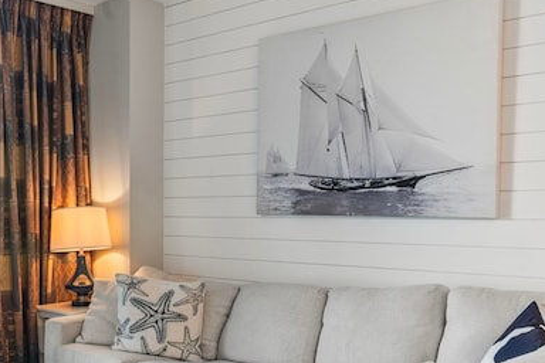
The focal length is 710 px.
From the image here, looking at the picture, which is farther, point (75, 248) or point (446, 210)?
point (75, 248)

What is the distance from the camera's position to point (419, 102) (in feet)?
11.5

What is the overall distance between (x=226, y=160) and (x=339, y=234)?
0.93 m

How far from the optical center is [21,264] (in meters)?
4.42

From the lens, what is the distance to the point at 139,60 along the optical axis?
4598 mm

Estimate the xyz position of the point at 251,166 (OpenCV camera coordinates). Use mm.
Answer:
(-124, -87, 4239)

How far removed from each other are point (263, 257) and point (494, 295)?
4.95 ft

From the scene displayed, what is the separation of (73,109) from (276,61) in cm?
151

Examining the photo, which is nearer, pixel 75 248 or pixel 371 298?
pixel 371 298

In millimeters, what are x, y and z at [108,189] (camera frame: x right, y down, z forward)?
(-1082, 51, 4632)

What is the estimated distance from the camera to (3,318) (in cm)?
425

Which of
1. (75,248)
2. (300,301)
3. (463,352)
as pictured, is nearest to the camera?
(463,352)

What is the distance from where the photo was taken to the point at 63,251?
4.35 metres

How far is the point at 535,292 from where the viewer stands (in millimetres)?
3020

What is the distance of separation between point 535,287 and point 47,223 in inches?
116

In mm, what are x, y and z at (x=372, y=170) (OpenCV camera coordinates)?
(506, -52, 3666)

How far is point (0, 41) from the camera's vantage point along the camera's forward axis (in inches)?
171

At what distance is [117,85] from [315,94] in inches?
56.8

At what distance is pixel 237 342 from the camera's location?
12.1 ft

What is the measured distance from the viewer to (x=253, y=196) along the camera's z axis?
4.24m

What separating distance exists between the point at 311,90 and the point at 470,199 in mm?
1079

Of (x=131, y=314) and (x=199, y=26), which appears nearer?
(x=131, y=314)

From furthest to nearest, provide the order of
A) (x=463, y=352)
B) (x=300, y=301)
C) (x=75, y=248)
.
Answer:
(x=75, y=248)
(x=300, y=301)
(x=463, y=352)
